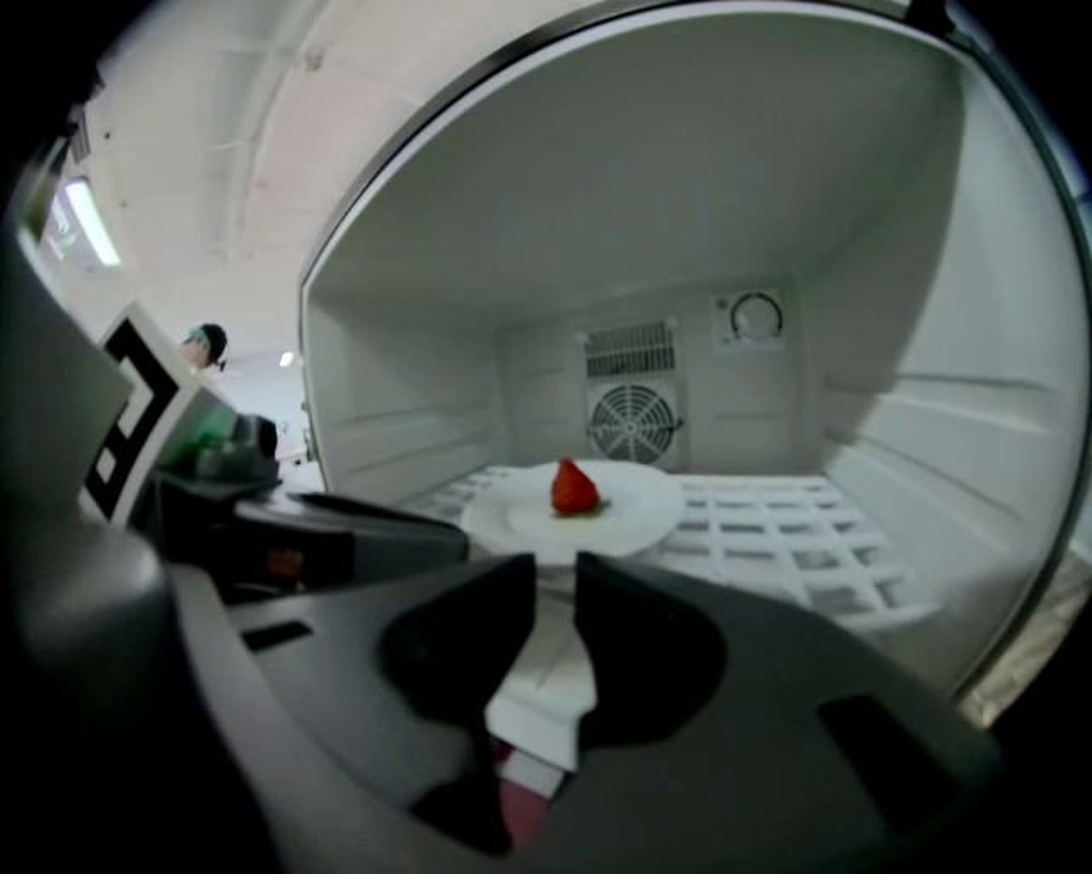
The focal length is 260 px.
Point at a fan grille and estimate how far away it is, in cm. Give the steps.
Pixel: (632, 417)
Edges: (591, 425), (674, 425)
Size in pixels = 674 - 591 = 83 px
Actual size ≈ 8.3 cm
Depth = focal length × actual size / size in pixels = 260 × 8.3 / 83 = 26.0 cm
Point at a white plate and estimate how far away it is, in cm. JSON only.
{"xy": [509, 518], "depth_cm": 17.0}
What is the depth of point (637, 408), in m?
0.24
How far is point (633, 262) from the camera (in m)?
0.17
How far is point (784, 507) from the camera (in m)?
0.13
